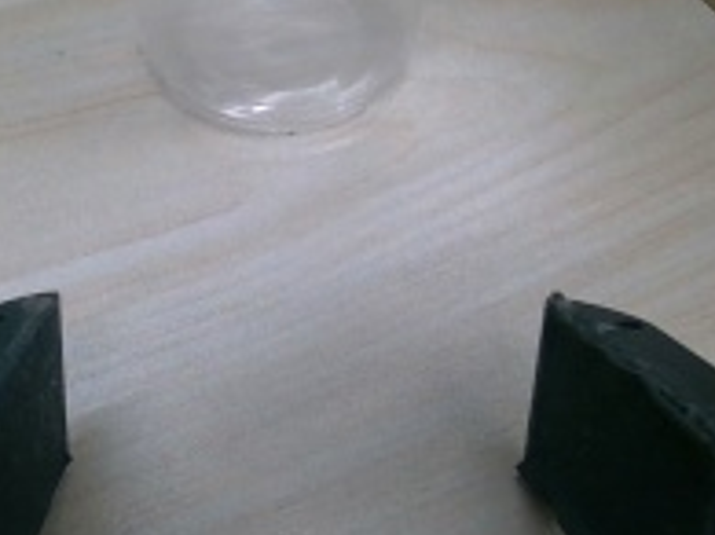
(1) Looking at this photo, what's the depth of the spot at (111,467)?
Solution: 101 mm
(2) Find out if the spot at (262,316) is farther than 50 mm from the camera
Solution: yes
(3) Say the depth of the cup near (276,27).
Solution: 149 mm
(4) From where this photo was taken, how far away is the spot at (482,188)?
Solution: 135 mm
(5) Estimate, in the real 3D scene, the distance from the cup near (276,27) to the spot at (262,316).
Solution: 61 mm
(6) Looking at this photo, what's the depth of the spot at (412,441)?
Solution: 109 mm
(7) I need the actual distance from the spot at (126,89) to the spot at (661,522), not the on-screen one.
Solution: 108 mm
